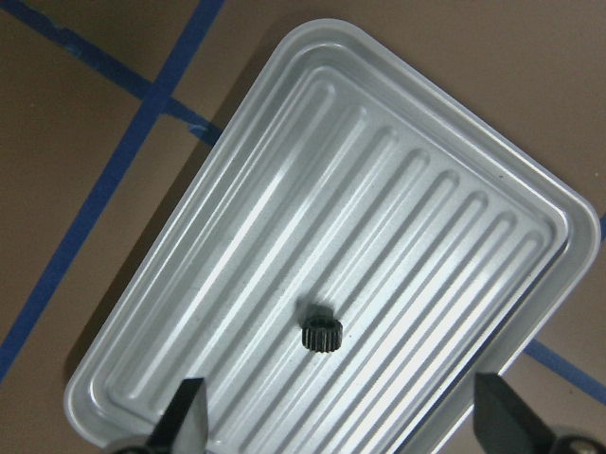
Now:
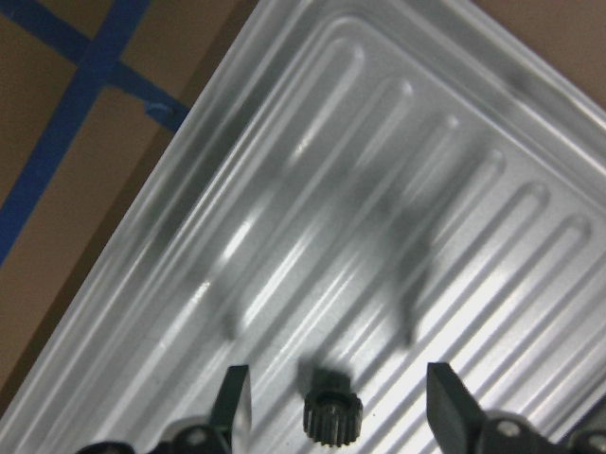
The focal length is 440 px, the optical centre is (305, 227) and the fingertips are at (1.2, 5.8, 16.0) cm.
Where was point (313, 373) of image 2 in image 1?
[307, 307]
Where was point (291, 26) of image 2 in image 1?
[287, 72]
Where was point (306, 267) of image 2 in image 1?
[301, 232]
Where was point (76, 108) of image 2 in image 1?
[140, 130]
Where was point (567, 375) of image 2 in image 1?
[480, 301]
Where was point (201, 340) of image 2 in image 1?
[228, 288]
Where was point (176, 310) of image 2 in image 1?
[211, 266]
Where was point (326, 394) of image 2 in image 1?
[316, 321]
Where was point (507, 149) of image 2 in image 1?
[430, 150]
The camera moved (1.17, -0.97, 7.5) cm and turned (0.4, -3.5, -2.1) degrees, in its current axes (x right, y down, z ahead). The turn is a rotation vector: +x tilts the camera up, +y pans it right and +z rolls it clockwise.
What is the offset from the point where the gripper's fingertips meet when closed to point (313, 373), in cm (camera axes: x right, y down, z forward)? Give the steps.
Same point in image 1: (307, 307)
Lens distortion: small
With the camera's turn undone = (307, 307) rotated by (-0.4, 3.5, 2.1) degrees = (331, 311)
Parallax in y = 311 - 373 = -62 px
Pixels from centre = 311 - 227 = 84 px
Depth = (focal length * move down - pixels from centre * move ahead) / parallax = (440 * (-0.97) - 84 * 7.5) / (-62) = (-426.8 - 630) / (-62) = -1056.8 / (-62) = 17.0 cm
Right of the camera = (x - centre x) * depth / focal length = (313 - 305) * 17.0 / 440 = 0.3 cm
Down from the camera = (y - centre y) * depth / focal length = (373 - 227) * 17.0 / 440 = 5.6 cm
Offset = (right, down, depth) - fingertips = (0.3, 5.6, 17.0) - (1.2, 5.8, 16.0) = (-0.9, -0.2, 1.0) cm
Is that point where the fingertips would close? maybe
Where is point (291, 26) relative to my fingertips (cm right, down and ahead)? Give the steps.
Same point in image 1: (287, 72)
Lens distortion: small
With the camera's turn undone = (287, 72) rotated by (-0.4, 3.5, 2.1) degrees = (320, 75)
Parallax in y = 75 - 26 = 49 px
Pixels from centre = 75 - 227 = -152 px
Depth = (focal length * move down - pixels from centre * move ahead) / parallax = (440 * (-0.97) - (-152) * 7.5) / 49 = (-426.8 - (-1140)) / 49 = 713.2 / 49 = 14.6 cm
Right of the camera = (x - centre x) * depth / focal length = (291 - 305) * 14.6 / 440 = -0.5 cm
Down from the camera = (y - centre y) * depth / focal length = (26 - 227) * 14.6 / 440 = -6.7 cm
Offset = (right, down, depth) - fingertips = (-0.5, -6.7, 14.6) - (1.2, 5.8, 16.0) = (-1.7, -12.5, -1.4) cm
Is that point where the fingertips would close? no
